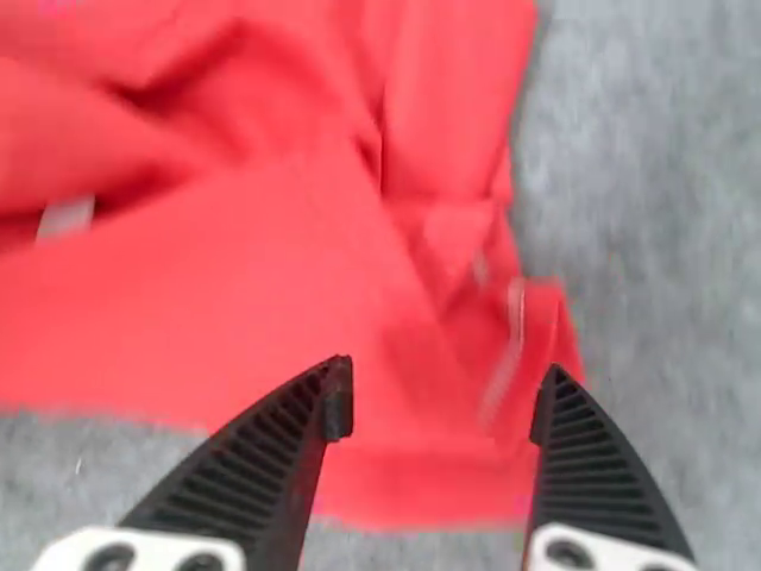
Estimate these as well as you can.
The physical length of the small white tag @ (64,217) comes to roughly 1.7 cm.
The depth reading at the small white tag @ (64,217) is 17.1 cm.
